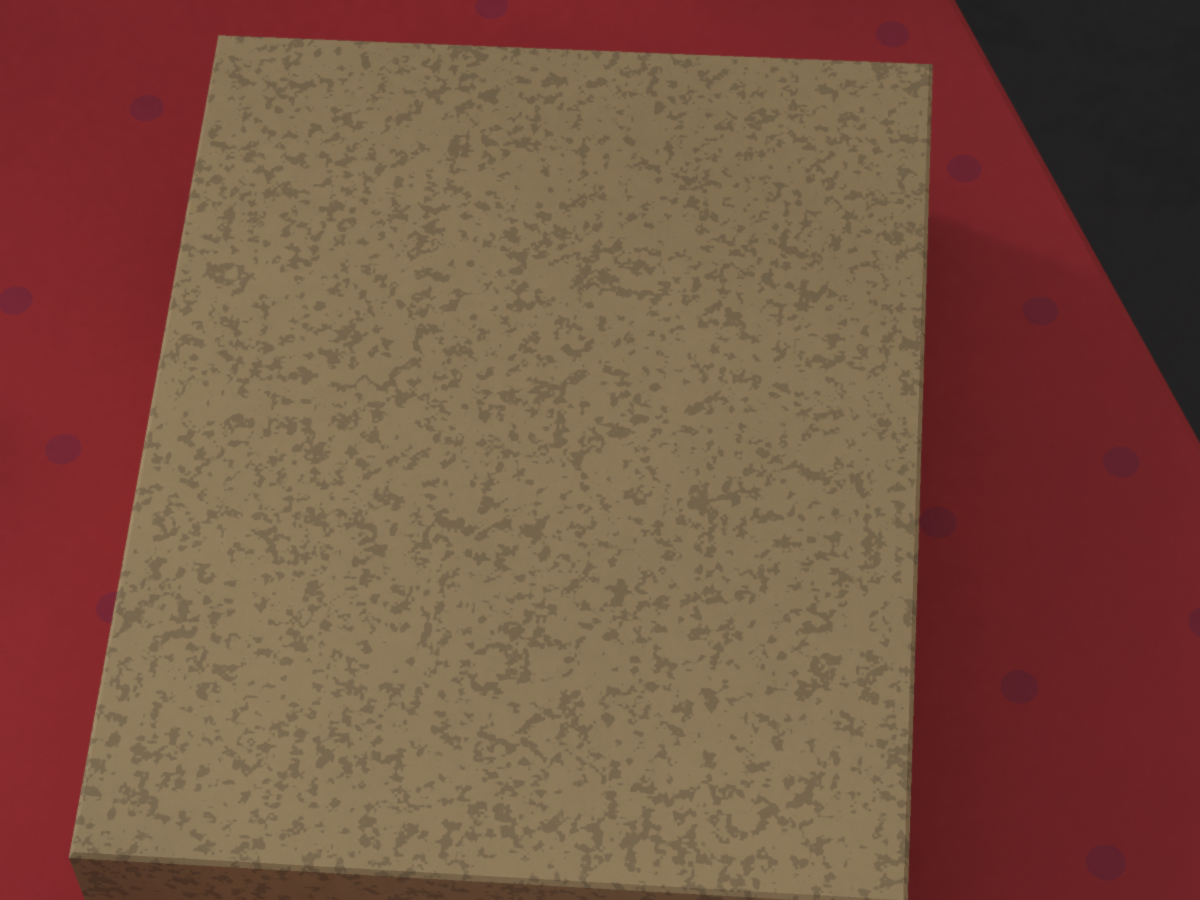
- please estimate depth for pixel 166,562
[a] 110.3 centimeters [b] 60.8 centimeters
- b
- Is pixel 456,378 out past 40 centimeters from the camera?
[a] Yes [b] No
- a
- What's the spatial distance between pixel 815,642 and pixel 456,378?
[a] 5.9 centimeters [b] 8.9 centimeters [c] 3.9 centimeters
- b
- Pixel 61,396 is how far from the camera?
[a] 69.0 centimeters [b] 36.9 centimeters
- a
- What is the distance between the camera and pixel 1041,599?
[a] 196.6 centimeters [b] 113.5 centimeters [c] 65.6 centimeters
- c
